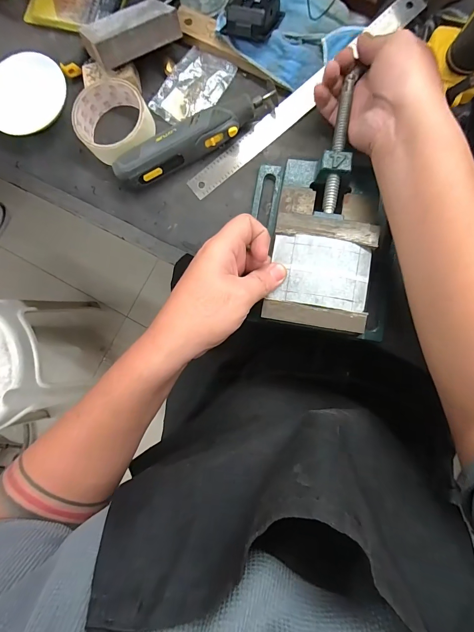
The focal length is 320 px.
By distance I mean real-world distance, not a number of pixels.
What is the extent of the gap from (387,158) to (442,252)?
0.099m

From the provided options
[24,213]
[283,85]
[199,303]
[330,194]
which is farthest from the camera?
[24,213]

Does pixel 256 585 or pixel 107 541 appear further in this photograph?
pixel 107 541

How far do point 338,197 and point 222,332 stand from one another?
0.190 meters

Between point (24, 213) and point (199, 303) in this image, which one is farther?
point (24, 213)

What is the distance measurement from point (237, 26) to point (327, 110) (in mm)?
141

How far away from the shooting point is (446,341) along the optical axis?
0.867ft

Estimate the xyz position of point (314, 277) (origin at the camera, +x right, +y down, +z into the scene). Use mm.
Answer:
(76, -38, 314)

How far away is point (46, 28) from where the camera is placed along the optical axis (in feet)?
1.411

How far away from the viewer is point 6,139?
1.340 feet

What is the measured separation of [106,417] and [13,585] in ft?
0.386

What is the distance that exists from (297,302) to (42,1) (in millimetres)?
523

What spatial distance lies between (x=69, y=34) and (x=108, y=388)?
18.62 inches

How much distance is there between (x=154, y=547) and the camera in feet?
0.639

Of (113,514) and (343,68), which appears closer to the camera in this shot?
(113,514)

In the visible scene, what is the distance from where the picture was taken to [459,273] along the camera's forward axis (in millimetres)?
247

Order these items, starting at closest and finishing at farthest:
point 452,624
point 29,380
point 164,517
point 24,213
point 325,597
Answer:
point 452,624
point 325,597
point 164,517
point 29,380
point 24,213

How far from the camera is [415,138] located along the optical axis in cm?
26.2

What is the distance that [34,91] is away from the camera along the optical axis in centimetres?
38.7

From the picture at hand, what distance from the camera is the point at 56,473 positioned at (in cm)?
28.2

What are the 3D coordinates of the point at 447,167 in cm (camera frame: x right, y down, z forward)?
(16.5, -11.7, 25.0)

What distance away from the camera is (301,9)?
15.29 inches

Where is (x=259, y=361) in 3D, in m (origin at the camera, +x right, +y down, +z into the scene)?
(0.038, 0.074, 0.522)
